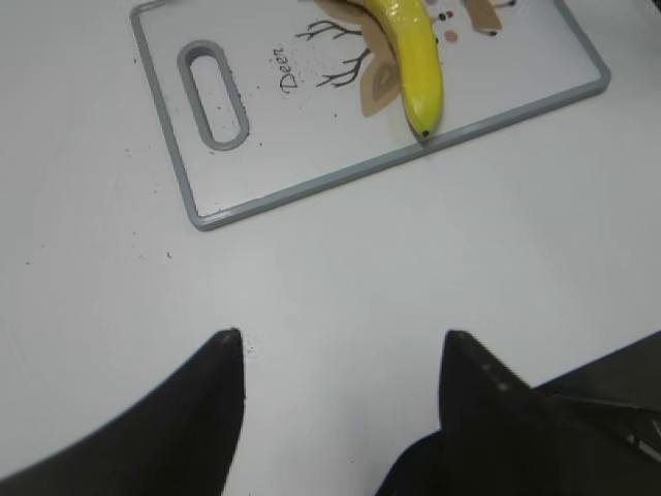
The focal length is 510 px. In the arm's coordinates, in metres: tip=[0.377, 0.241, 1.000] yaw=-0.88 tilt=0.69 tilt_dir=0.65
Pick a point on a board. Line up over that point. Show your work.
Board: at (310, 134)
Going straight down, the gripper lands at: (325, 395)
Gap right in the image ~ -0.016 m
Gap up in the image ~ 0.202 m
Image right, in the arm's axes = (cos(yaw), sin(yaw)) = (cos(-0.88), sin(-0.88)) = (0.637, -0.771)
Image up, in the arm's axes = (-sin(yaw), cos(yaw)) = (0.771, 0.637)
Move = gap right * image right + gap up * image up = -0.016 * (0.637, -0.771) + 0.202 * (0.771, 0.637) = (0.146, 0.141) m
New position = tip + move = (0.377, 0.241) + (0.146, 0.141) = (0.523, 0.382) m
Distance to move = sqrt(0.146**2 + 0.141**2) = 0.203 m
Lined up before the move (within 0.02 m)? 0.203 >= 0.02, so no
